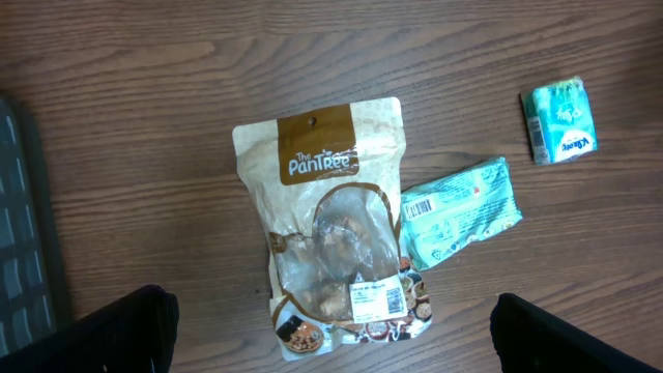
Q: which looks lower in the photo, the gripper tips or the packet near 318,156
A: The gripper tips are lower in the photo.
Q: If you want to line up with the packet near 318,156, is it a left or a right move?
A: Hmm, left.
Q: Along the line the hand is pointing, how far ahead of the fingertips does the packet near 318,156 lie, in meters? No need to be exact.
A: Roughly 0.20 m ahead of the tips.
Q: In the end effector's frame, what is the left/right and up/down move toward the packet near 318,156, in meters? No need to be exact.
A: Move the gripper 0.01 m left and 0.03 m down.
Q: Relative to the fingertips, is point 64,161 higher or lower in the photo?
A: Point 64,161 is higher in the photo.
